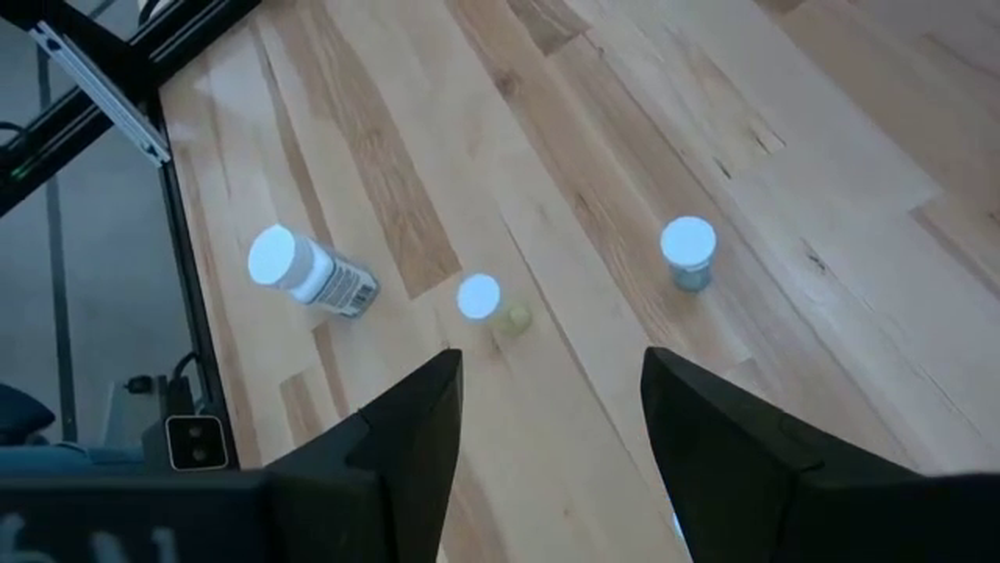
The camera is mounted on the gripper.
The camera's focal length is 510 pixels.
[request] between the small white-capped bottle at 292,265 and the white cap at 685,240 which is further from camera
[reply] The small white-capped bottle.
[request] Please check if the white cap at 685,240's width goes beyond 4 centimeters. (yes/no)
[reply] No.
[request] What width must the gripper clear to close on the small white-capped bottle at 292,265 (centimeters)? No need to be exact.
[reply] 4 centimeters.
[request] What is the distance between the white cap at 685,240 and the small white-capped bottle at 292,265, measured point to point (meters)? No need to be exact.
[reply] 0.24 meters.
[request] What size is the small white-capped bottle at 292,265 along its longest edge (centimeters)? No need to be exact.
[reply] 9 centimeters.
